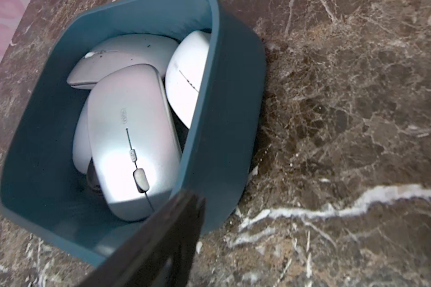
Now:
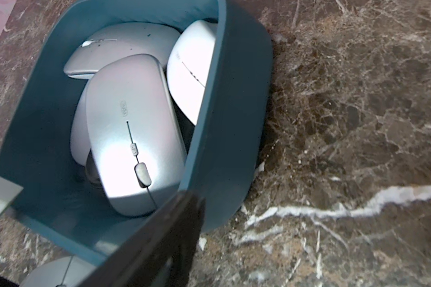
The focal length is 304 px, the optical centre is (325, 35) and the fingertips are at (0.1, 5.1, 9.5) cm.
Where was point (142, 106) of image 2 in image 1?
[141, 114]
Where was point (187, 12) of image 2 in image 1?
[186, 23]
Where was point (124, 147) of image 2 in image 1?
[123, 153]
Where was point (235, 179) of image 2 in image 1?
[229, 182]
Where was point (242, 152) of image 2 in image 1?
[235, 155]
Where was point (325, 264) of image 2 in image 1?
[314, 263]
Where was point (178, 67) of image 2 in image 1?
[176, 75]
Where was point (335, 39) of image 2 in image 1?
[325, 47]
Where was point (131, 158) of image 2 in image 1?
[130, 164]
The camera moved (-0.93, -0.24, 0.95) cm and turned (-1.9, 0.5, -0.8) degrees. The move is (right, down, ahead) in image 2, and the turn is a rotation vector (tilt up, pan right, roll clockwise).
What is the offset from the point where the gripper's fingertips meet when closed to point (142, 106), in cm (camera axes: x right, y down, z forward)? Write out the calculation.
Same point in image 1: (141, 114)
Lens distortion: small
Corrected for the turn = (141, 114) rotated by (1.9, -0.5, 0.8) degrees = (138, 101)
Shift in y = 101 - 106 = -5 px, too small to triangulate
Depth by eye ≈ 22.5 cm
Right of the camera ≈ -13.6 cm
Down from the camera ≈ 4.9 cm
Offset = (right, down, depth) - fingertips = (-13.6, 4.9, 22.5) - (0.1, 5.1, 9.5) = (-13.7, -0.2, 13.0) cm
If I closed now, would that point be between the fingertips? no
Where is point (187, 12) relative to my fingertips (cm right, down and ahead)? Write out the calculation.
Same point in image 1: (186, 23)
Lens distortion: small
Corrected for the turn = (186, 23) rotated by (1.9, -0.5, 0.8) degrees = (183, 11)
Shift in x = 183 - 187 = -4 px, too small to triangulate
Depth by eye ≈ 26.0 cm
Right of the camera ≈ -11.8 cm
Down from the camera ≈ -1.8 cm
Offset = (right, down, depth) - fingertips = (-11.8, -1.8, 26.0) - (0.1, 5.1, 9.5) = (-11.9, -6.9, 16.5) cm
If I closed now, would that point be between the fingertips? no
